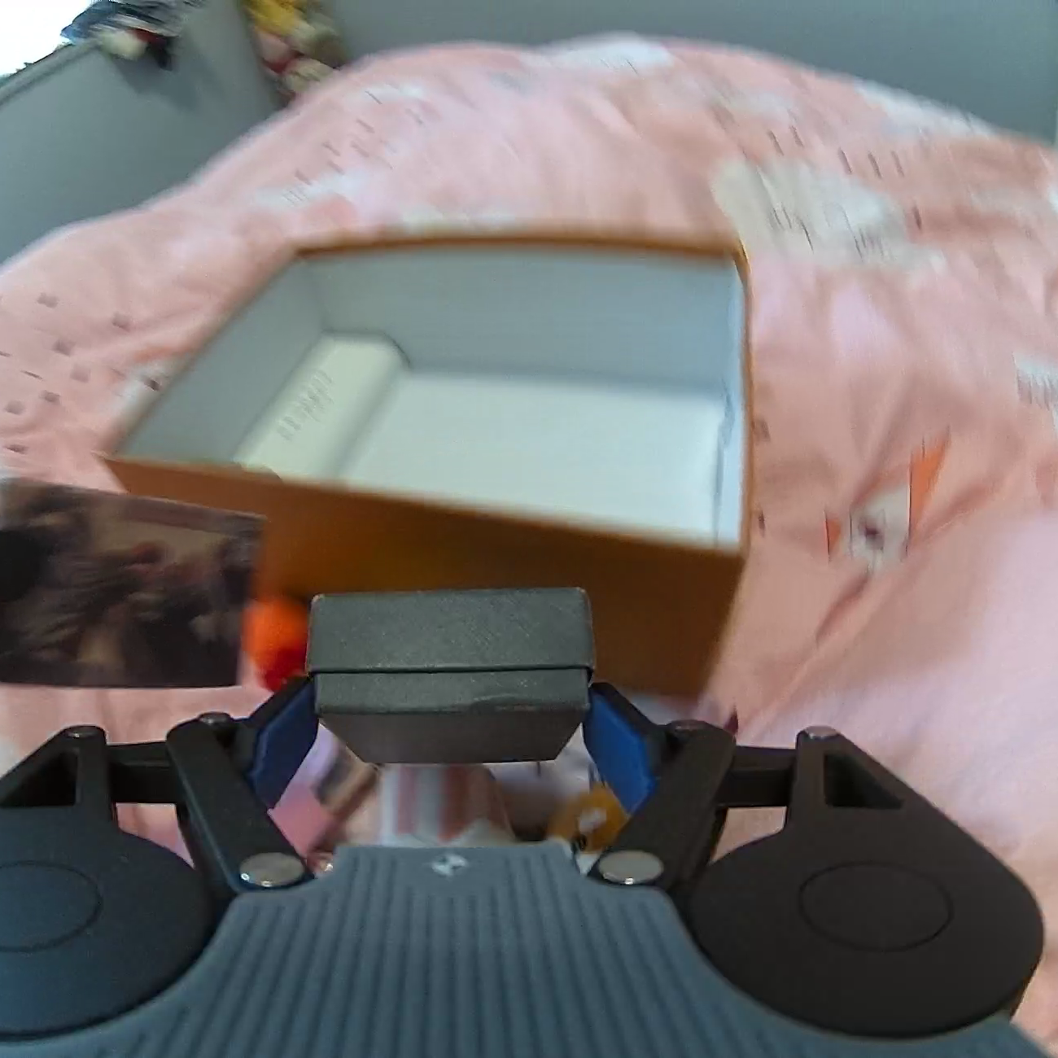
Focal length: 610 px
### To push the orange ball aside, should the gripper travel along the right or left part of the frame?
left

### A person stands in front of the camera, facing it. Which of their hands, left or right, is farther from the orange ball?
left

